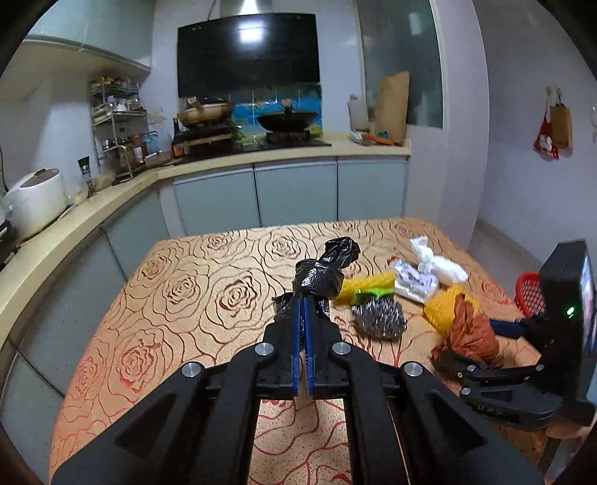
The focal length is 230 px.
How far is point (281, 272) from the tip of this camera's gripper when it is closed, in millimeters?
229

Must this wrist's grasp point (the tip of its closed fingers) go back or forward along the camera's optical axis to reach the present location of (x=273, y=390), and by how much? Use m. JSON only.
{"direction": "back", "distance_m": 0.067}

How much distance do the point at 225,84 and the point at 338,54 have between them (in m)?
0.769

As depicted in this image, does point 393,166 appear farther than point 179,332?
Yes

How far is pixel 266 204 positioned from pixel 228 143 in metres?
0.356

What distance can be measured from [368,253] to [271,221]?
0.707 meters

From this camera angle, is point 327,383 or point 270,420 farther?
point 270,420

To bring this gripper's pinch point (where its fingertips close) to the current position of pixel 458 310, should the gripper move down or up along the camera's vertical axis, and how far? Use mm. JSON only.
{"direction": "down", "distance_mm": 28}

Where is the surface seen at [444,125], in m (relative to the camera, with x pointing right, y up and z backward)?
(0.588, 0.490, -0.687)

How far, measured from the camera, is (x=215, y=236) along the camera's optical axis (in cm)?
47.5

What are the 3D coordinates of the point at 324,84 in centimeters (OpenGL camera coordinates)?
(17.3, 106.2, -121.4)

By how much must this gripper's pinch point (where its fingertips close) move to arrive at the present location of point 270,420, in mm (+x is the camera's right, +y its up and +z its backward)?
(-25, -120, -33)

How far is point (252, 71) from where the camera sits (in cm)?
103.0

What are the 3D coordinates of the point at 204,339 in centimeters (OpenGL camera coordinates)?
(-11.4, -11.1, -24.7)

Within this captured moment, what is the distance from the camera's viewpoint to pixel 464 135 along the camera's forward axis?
69.0 cm

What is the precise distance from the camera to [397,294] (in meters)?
0.291

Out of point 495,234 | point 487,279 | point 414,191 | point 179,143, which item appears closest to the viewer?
point 487,279

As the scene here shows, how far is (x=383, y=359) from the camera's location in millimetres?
212

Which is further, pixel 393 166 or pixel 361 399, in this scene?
pixel 393 166

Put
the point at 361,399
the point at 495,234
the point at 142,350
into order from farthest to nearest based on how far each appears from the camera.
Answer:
the point at 495,234 → the point at 142,350 → the point at 361,399

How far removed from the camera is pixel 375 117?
1145 mm

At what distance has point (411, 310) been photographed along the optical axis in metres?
0.268

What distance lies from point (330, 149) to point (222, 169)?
0.467 metres

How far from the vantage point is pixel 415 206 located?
1.029 m

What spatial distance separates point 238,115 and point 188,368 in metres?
1.497

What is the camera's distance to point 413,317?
0.257 meters

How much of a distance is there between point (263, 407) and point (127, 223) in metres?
0.711
